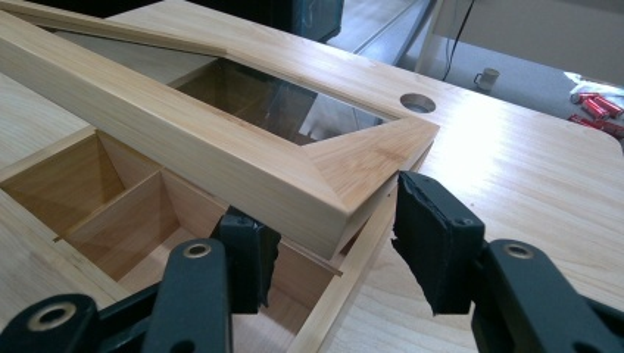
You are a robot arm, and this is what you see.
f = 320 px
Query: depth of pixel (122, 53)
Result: About 0.224 meters from the camera.
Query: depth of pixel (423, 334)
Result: About 0.224 meters from the camera.
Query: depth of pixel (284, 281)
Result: About 0.218 meters from the camera.
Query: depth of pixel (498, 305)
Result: About 0.060 meters from the camera.
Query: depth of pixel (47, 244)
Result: About 0.172 meters from the camera.
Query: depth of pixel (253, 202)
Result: About 0.081 meters from the camera.
